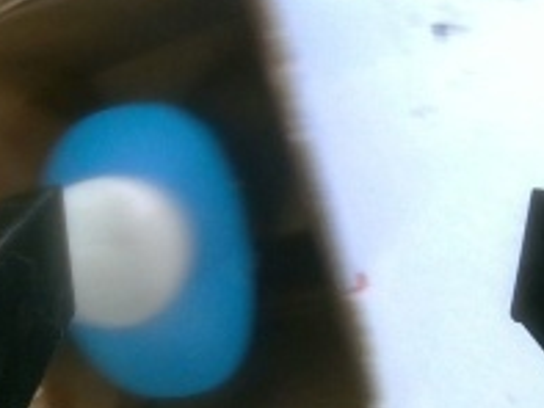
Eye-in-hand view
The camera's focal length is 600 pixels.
(1) Point <501, 164> and the box @ <64, 23>: distance, in m?
Solution: Around 0.225 m
(2) The box @ <64, 23> — depth, in m?
Solution: Around 0.188 m
(3) Compute the depth of point <291, 199> in camera coordinates. I need it in m.
Solution: Around 0.314 m
(4) Estimate, in the real 3D scene, the distance from point <120, 6> to point <59, 37>. I need it in m.
Solution: Around 0.026 m
(5) From the viewpoint of this shot, is point <501, 164> under 0.7 m away?
Solution: Yep
(6) At what distance from the camera does point <473, 373> appear, in m?
Solution: Around 0.326 m
